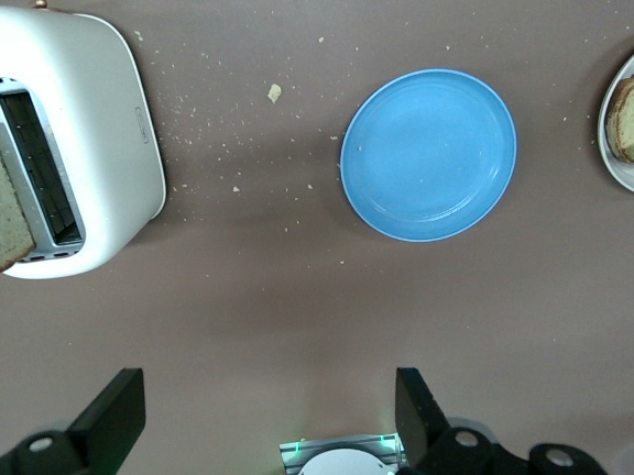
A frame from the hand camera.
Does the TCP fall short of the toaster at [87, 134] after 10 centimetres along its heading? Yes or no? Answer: yes
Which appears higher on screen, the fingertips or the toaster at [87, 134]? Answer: the toaster at [87, 134]
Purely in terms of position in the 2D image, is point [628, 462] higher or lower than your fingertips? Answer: lower
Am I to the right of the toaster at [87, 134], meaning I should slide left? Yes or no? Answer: yes
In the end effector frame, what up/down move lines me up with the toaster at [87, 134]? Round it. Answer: 11 centimetres up
